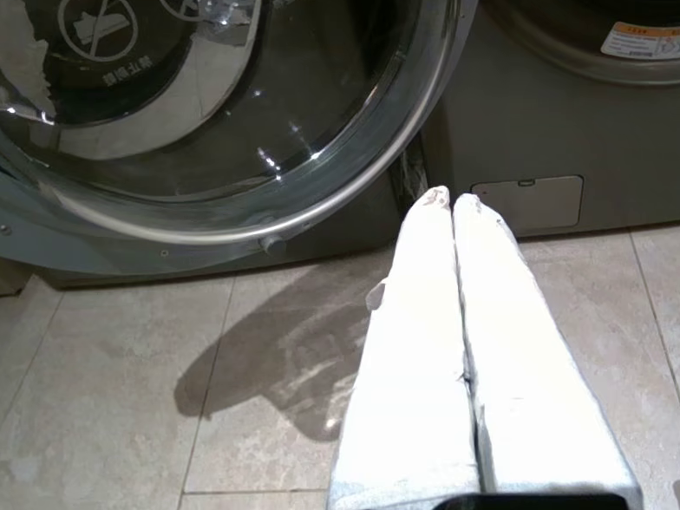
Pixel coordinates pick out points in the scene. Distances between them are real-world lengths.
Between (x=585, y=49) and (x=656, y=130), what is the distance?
0.514 feet

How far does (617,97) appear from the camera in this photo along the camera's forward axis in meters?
0.67

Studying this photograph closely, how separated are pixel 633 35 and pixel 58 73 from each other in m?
0.61

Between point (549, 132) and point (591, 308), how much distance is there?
273mm

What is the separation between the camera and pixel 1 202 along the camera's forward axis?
0.45 metres

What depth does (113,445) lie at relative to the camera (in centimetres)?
87.4

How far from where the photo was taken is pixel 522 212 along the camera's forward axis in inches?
33.33

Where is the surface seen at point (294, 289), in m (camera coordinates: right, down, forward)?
(-0.075, 0.058, 0.972)

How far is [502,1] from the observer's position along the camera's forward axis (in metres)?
0.61

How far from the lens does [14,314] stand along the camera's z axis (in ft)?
3.67

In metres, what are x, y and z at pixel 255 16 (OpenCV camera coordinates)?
(-0.070, -0.199, 0.478)

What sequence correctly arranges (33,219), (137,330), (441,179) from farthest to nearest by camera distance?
(137,330), (441,179), (33,219)

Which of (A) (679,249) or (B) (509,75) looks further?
(A) (679,249)

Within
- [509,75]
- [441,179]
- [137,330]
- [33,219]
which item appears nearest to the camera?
[33,219]

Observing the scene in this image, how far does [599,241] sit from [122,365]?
80.8cm

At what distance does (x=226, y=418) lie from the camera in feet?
2.79

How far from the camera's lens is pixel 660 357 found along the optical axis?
0.73 meters

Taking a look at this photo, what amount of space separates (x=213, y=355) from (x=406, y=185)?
1.348 feet

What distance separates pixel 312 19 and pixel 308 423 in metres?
0.55

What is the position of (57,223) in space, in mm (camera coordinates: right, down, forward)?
(-229, -26, 483)

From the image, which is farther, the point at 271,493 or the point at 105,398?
the point at 105,398

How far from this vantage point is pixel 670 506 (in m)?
0.62
